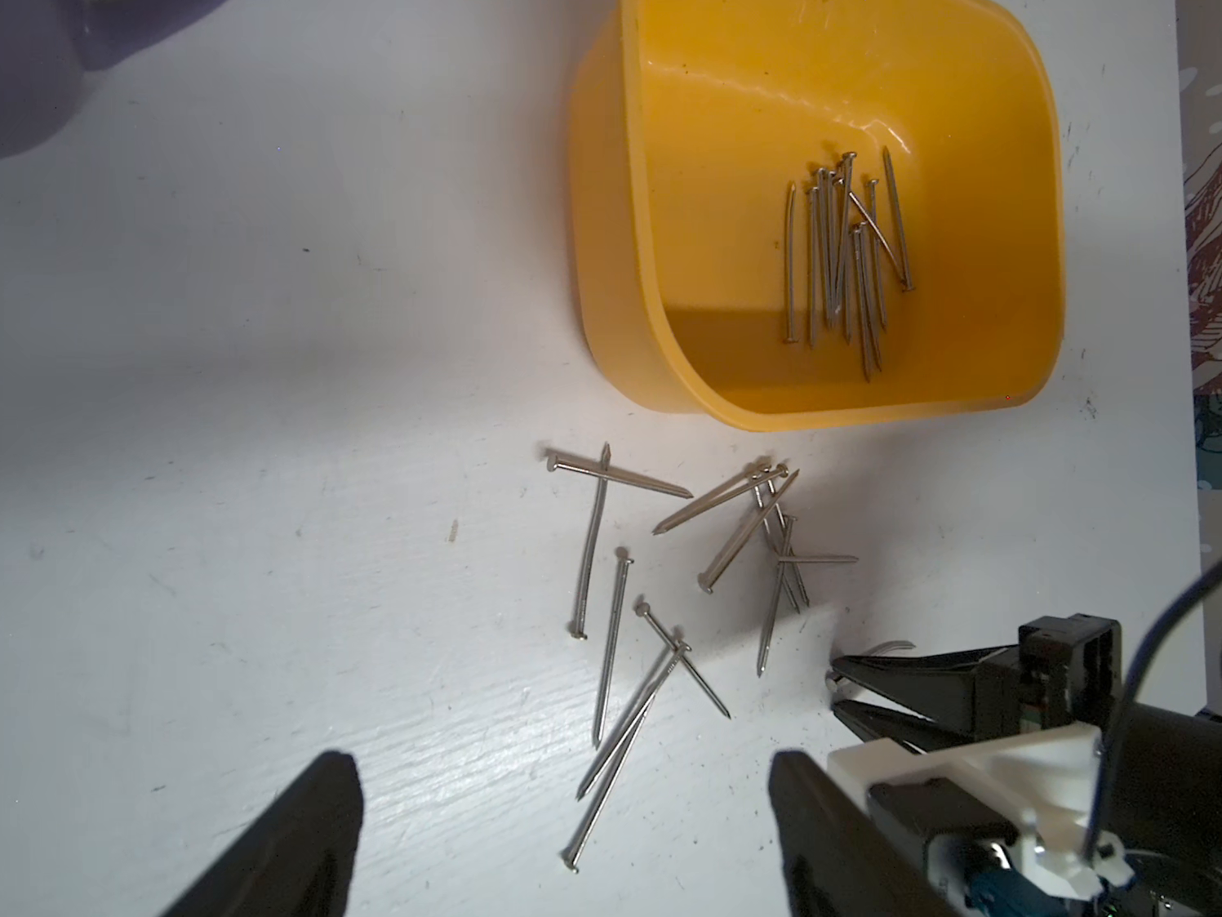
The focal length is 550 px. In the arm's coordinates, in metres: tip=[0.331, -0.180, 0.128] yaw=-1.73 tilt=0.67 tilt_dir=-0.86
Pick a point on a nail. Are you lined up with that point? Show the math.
Nail: pixel (559, 462)
Going straight down, the gripper lands at: (424, 621)
Error right in the image: about 0.050 m
Error up in the image: about 0.054 m
Image right, in the arm's axes = (cos(yaw), sin(yaw)) = (cos(-1.73), sin(-1.73)) = (-0.159, -0.987)
Image up, in the arm's axes = (-sin(yaw), cos(yaw)) = (0.987, -0.159)
Move = error right * image right + error up * image up = 0.050 * (-0.159, -0.987) + 0.054 * (0.987, -0.159) = (0.045, -0.058) m
Target = tip + move = (0.331, -0.180) + (0.045, -0.058) = (0.376, -0.238) m
Length of the move = sqrt(0.045^2 + (-0.058)^2) = 0.073 m
Lined up (within 0.02 m)? 0.073 >= 0.02, so no
